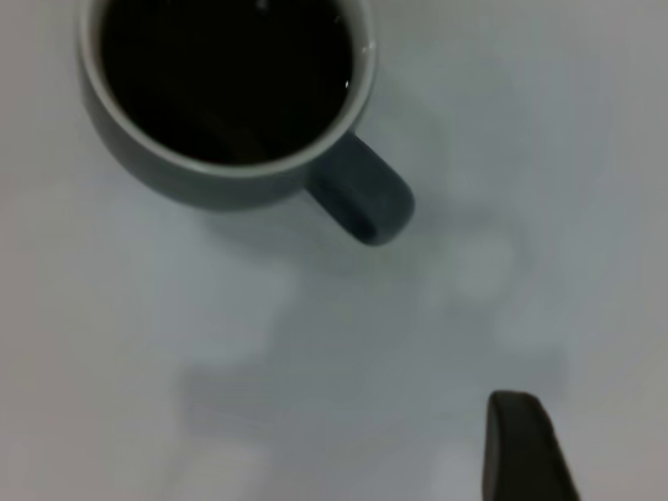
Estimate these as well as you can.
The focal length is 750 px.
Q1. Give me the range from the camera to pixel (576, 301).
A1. About 0.279 metres

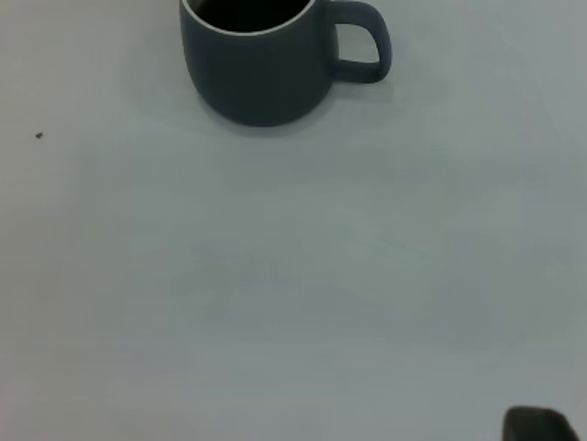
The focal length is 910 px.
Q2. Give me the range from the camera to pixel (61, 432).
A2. About 0.432 metres

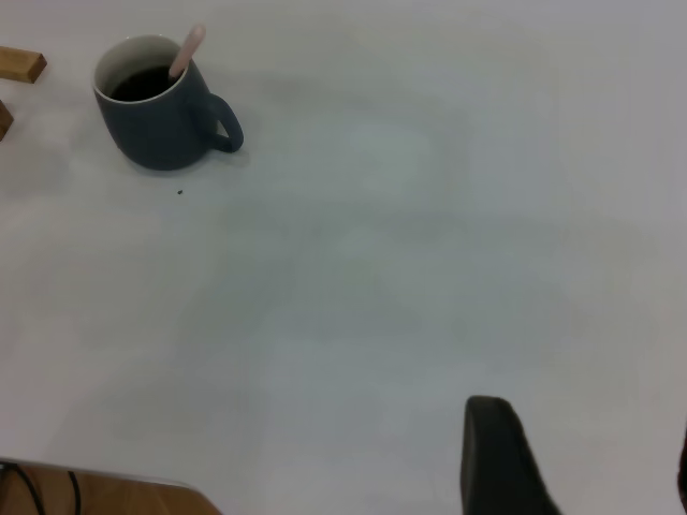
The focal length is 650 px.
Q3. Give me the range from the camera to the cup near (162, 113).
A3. About 0.466 metres

